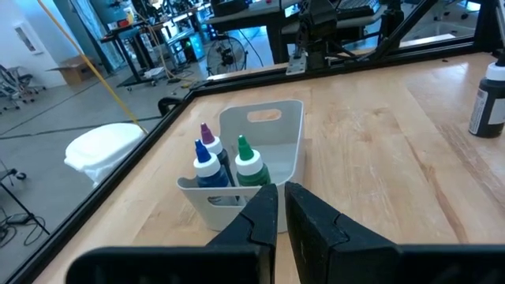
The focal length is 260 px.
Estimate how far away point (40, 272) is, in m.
0.34
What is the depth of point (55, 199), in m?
1.95
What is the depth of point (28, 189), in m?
2.19
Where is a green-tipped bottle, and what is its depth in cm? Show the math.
Location: (253, 174)
Edges: (243, 136), (255, 186)
Span in pixels = sqrt((255 - 243)**2 + (186 - 136)**2) = 51 px
Physical span ~ 5.4 cm
Distance from the camera = focal length * physical span / span in pixels = 260 * 5.4 / 51 = 27.5 cm
